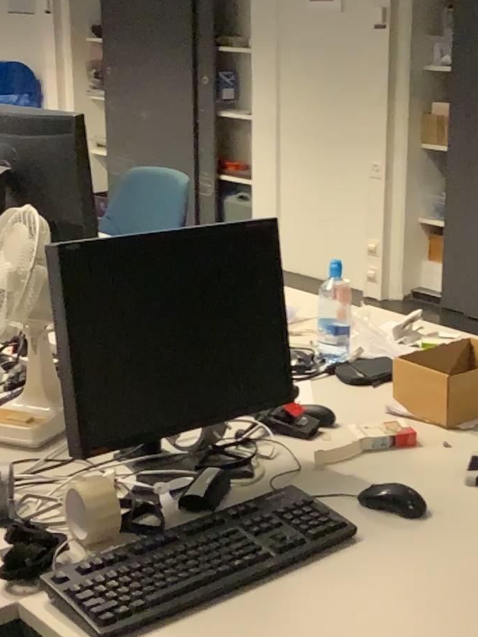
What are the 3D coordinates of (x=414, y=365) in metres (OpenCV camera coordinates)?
(0.36, 0.10, 2.29)

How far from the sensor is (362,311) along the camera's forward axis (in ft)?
9.00

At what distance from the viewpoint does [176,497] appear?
6.11ft

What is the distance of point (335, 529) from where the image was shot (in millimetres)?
1726

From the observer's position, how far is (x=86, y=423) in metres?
1.84

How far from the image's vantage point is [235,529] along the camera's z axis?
1.70 m

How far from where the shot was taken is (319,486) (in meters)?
1.92

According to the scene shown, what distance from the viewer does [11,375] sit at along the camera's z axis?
2.23 m

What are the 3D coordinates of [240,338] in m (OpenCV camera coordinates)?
(0.00, 0.04, 2.00)

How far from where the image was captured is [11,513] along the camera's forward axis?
178 centimetres

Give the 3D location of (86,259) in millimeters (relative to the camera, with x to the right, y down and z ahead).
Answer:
(-240, -94, 1800)

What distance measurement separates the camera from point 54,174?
117 inches
